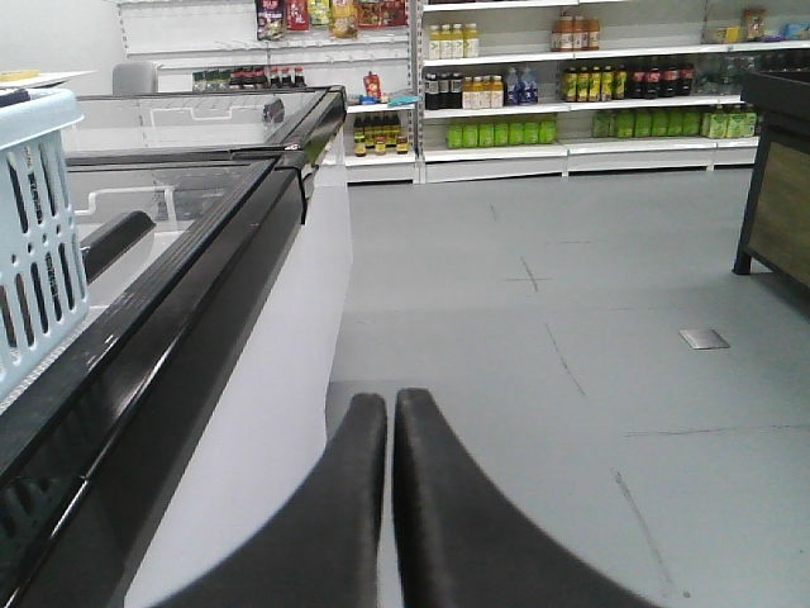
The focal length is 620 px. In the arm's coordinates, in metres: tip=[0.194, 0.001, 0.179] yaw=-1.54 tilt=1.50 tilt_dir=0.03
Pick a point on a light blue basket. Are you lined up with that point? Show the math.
Light blue basket: pixel (34, 241)
Where the gripper would land, going straight down: (391, 431)
Gap right in the image ≈ -0.203 m
Gap up in the image ≈ 0.243 m
Image right, in the arm's axes = (cos(yaw), sin(yaw)) = (cos(-1.54), sin(-1.54)) = (0.031, -1.000)
Image up, in the arm's axes = (-sin(yaw), cos(yaw)) = (1.000, 0.031)
Move = gap right × image right + gap up × image up = -0.203 × (0.031, -1.000) + 0.243 × (1.000, 0.031) = (0.237, 0.211) m
Target = tip + move = (0.194, 0.001) + (0.237, 0.211) = (0.431, 0.212) m
Length of the move = √(0.237² + 0.211²) = 0.317 m
Lined up (within 0.02 m)? 0.317 ≥ 0.02, so no
